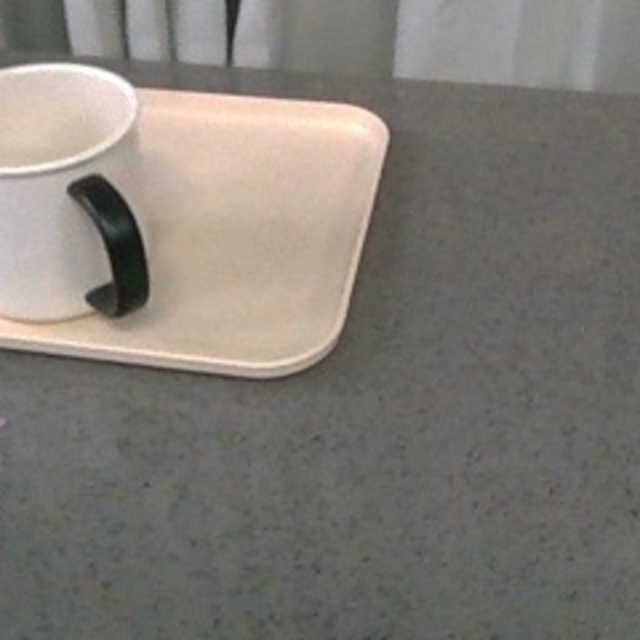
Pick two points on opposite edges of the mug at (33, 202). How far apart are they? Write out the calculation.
Real span ≈ 12.0 cm
Edge pixels: (24, 68), (42, 320)
Span in pixels = √((42 - 24)² + (320 - 68)²) = 253 px
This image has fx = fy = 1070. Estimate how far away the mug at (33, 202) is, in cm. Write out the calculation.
Distance from the camera = focal length × real span / span in pixels = 1070 × 12.0 / 253 = 50.8 cm
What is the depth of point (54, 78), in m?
0.504
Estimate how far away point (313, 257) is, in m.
0.524
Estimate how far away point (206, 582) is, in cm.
36.5
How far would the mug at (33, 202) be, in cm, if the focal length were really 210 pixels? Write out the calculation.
Distance from the camera = focal length × real span / span in pixels = 210 × 12.0 / 253 = 10.0 cm
